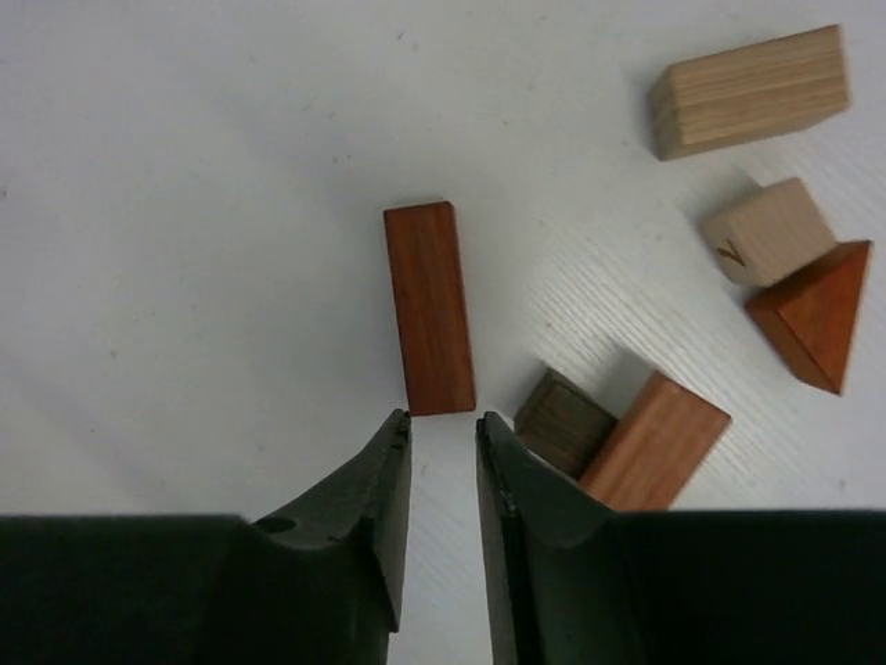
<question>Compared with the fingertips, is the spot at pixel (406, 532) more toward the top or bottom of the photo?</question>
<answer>The spot at pixel (406, 532) is nearer the bottom of the photo than the fingertips.</answer>
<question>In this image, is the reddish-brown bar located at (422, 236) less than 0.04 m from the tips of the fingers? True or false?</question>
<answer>false</answer>
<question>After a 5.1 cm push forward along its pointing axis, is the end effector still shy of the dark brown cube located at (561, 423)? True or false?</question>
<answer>false</answer>
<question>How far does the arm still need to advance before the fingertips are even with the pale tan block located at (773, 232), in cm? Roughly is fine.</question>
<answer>About 8 cm along the axis.</answer>
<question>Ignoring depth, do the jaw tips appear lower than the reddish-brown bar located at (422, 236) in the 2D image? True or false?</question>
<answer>True.</answer>
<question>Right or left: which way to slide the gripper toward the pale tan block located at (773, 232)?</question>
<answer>For the pale tan block located at (773, 232), it's right.</answer>
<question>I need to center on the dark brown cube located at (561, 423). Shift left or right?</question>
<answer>That's right.</answer>
